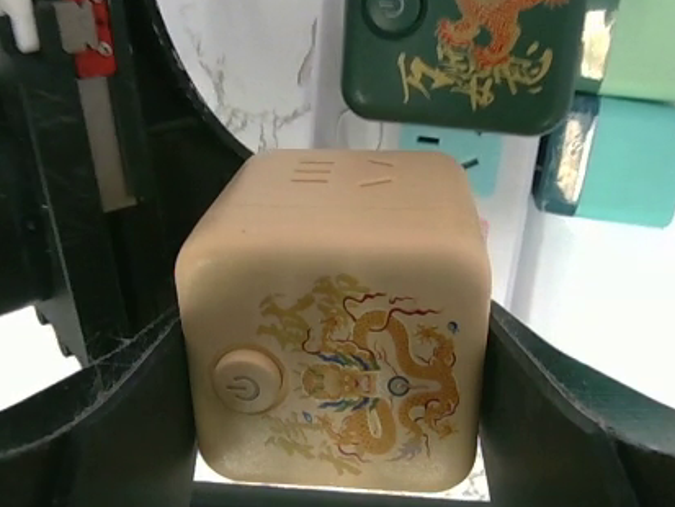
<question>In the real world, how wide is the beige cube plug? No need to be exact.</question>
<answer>Around 6 cm</answer>
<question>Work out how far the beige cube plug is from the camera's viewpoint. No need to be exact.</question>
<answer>Around 11 cm</answer>
